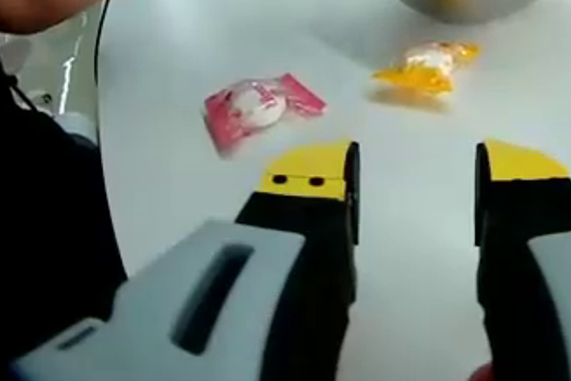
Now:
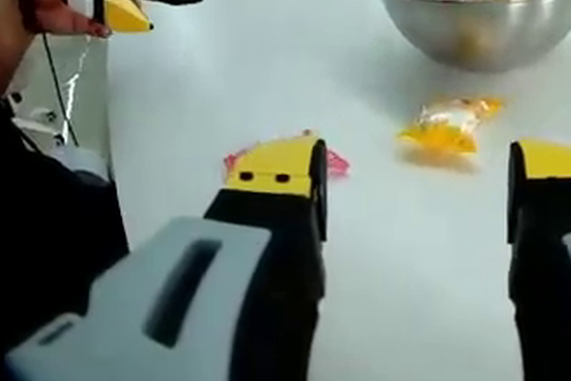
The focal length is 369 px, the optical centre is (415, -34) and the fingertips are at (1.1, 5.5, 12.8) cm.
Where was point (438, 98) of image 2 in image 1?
[416, 43]
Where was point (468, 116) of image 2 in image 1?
[446, 58]
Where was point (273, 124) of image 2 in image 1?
[253, 70]
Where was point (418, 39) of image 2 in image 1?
out of view
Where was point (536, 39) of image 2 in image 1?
out of view
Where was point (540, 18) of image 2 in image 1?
out of view
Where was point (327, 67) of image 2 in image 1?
[312, 24]
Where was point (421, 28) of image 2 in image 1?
out of view
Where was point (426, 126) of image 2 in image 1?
[403, 68]
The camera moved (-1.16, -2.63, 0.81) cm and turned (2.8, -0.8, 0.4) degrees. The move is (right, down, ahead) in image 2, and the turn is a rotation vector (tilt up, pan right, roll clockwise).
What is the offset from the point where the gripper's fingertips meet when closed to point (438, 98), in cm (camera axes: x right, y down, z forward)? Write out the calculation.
Same point in image 1: (416, 43)
Lens distortion: too large to triangulate
Depth by eye ≈ 28.6 cm
Right of the camera ≈ 1.8 cm
Down from the camera ≈ 10.7 cm
Offset = (right, down, depth) − fingertips = (1.8, 10.7, 28.6) − (1.1, 5.5, 12.8) = (0.7, 5.2, 15.8) cm
Is that point where the fingertips would close? no
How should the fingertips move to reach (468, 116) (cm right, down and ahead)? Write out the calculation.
Same point in image 1: (446, 58)
Lens distortion: too large to triangulate
Depth by eye ≈ 22.9 cm
Right of the camera ≈ 3.5 cm
Down from the camera ≈ 9.9 cm
Offset = (right, down, depth) − fingertips = (3.5, 9.9, 22.9) − (1.1, 5.5, 12.8) = (2.4, 4.4, 10.1) cm
Is that point where the fingertips would close? no
